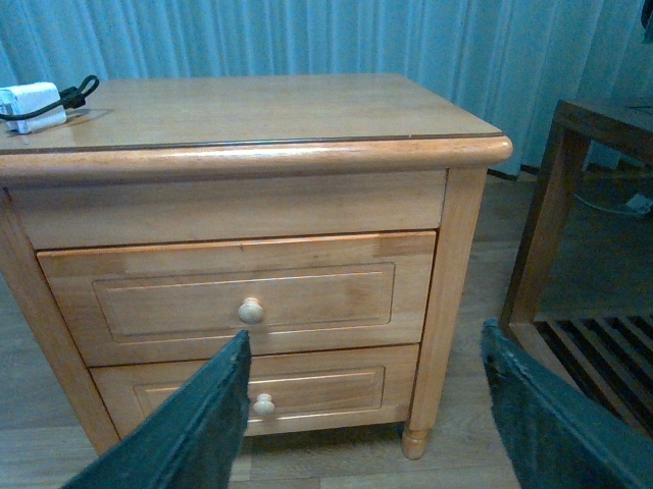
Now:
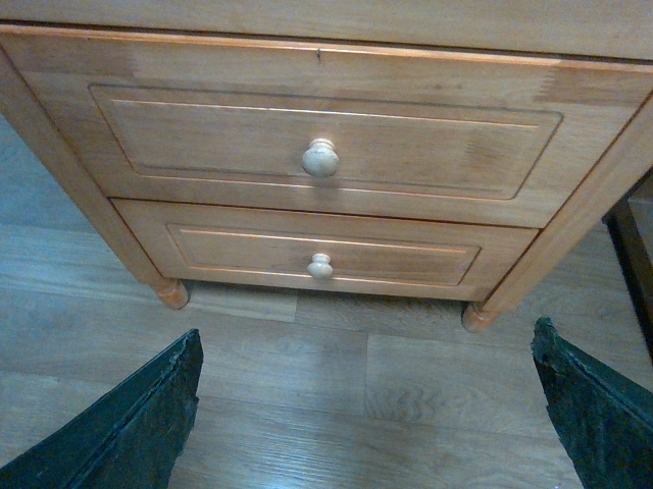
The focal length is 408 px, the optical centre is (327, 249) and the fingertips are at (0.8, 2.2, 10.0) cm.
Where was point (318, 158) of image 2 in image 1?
[248, 309]
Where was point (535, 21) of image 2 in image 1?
[355, 217]
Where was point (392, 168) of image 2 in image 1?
[301, 312]
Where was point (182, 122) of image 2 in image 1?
[154, 299]
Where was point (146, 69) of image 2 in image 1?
[133, 267]
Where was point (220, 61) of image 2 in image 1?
[182, 257]
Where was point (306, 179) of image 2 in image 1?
[243, 329]
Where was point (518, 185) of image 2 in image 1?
[389, 312]
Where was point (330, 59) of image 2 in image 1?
[248, 249]
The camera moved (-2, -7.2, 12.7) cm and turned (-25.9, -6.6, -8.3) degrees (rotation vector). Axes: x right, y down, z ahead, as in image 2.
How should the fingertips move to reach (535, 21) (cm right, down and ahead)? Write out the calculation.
Same point in image 1: (355, 217)
Lens distortion: small
Corrected for the turn = (355, 217) rotated by (25.9, 6.6, 8.3) degrees = (432, 17)
Disparity in x = 432 - 535 = -103 px
Pixels from centre = 432 - 327 = 105 px
Depth = (focal length × move right - pixels from centre × move ahead) / disparity = (408 × (-2) - 105 × 12.7) / (-103) = (-816 - 1333.5) / (-103) = -2149.5 / (-103) = 20.9 cm
Right of the camera ≈ 10.8 cm
Down from the camera ≈ -11.8 cm
Offset = (right, down, depth) - fingertips = (10.8, -11.8, 20.9) - (0.8, 2.2, 10.0) = (10.0, -14.0, 10.9) cm
If I closed now, would that point be between the fingertips? no
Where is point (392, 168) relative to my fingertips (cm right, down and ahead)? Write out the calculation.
Same point in image 1: (301, 312)
Lens distortion: small
Corrected for the turn = (301, 312) rotated by (25.9, 6.6, 8.3) degrees = (353, 123)
Disparity in y = 123 - 168 = -45 px
Pixels from centre = 123 - 249 = -126 px
Depth = (focal length × move down - pixels from centre × move ahead) / disparity = (408 × (-7.2) - (-126) × 12.7) / (-45) = (-2937.6 - (-1600.2)) / (-45) = -1337.4 / (-45) = 29.7 cm
Right of the camera = (x - centre x) × depth / focal length = (392 - 327) × 29.7 / 408 = 4.7 cm
Down from the camera = (y - centre y) × depth / focal length = (168 - 249) × 29.7 / 408 = -5.9 cm
Offset = (right, down, depth) - fingertips = (4.7, -5.9, 29.7) - (0.8, 2.2, 10.0) = (3.9, -8.1, 19.7) cm
If I closed now, would that point be between the fingertips? no
